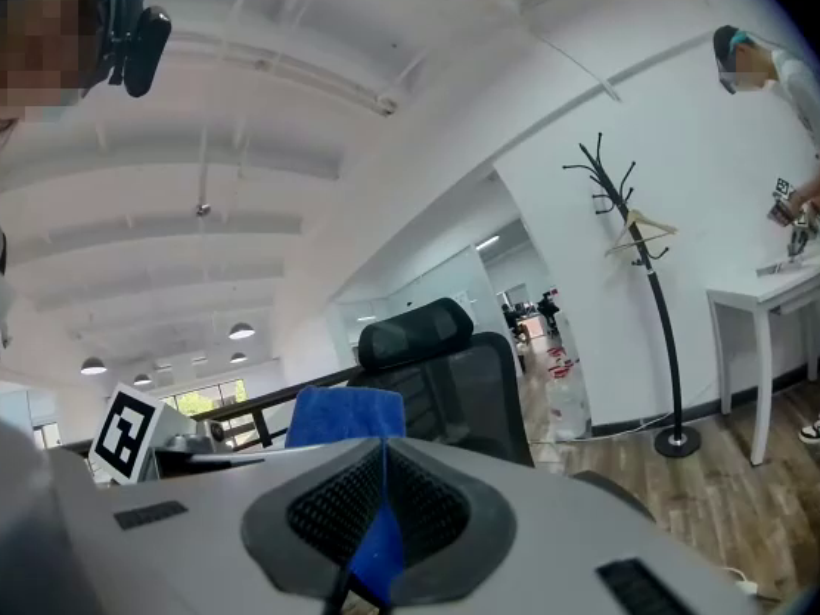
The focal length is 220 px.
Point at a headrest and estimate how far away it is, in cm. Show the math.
Location: (440, 328)
Edges: (359, 349), (469, 319)
Size in the image = √((469 - 359)² + (349 - 319)²) = 114 px
Actual size ≈ 34.0 cm
Distance from the camera = focal length × actual size / size in the image = 220 × 34.0 / 114 = 65.6 cm
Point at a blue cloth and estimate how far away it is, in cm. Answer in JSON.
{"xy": [338, 415], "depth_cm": 16.4}
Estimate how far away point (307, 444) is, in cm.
14.8
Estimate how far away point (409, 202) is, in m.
1.97
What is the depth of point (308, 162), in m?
2.45
